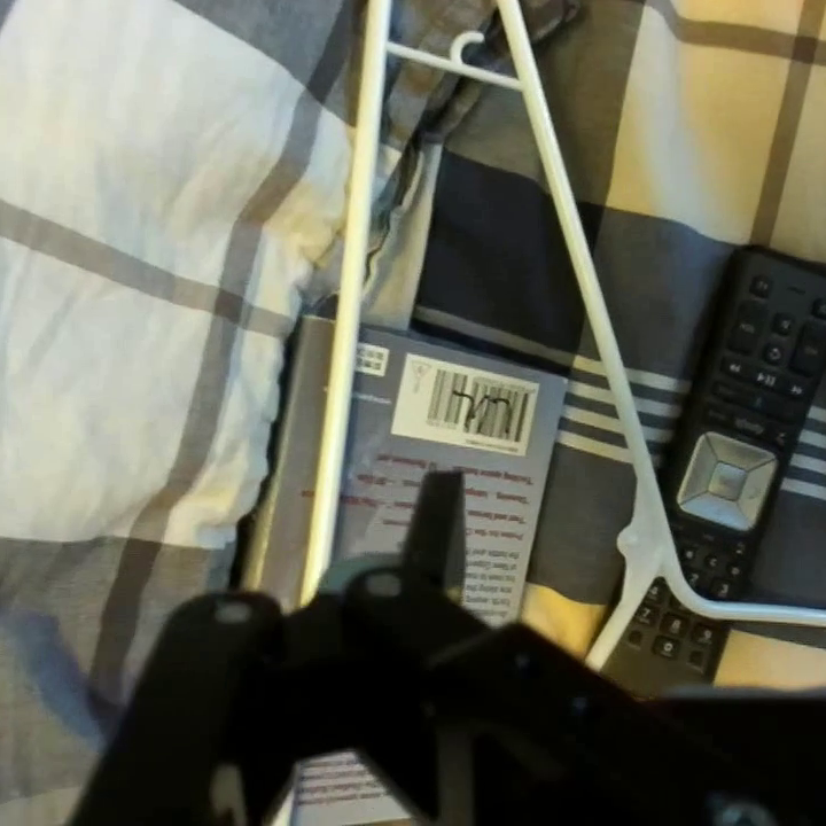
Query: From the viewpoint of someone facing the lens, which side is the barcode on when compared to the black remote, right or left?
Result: right
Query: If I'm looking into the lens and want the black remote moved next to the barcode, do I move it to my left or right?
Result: right
